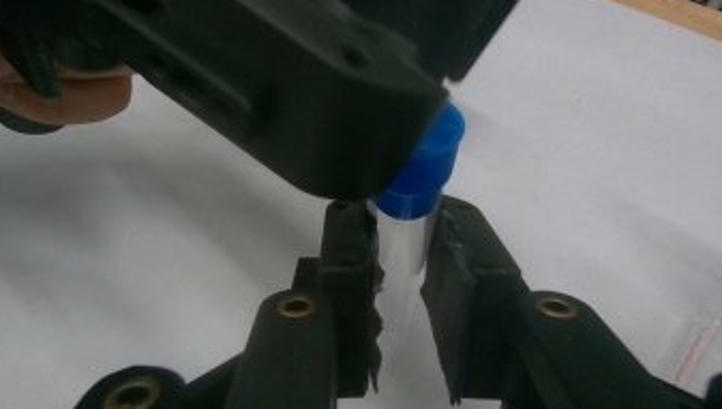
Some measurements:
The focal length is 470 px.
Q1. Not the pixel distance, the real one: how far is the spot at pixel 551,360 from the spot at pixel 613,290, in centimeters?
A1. 19.4

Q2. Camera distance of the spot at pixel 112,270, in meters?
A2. 0.225

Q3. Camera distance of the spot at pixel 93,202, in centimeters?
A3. 25.1

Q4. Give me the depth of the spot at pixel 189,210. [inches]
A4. 9.8

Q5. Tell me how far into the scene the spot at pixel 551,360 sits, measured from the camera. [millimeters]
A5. 60

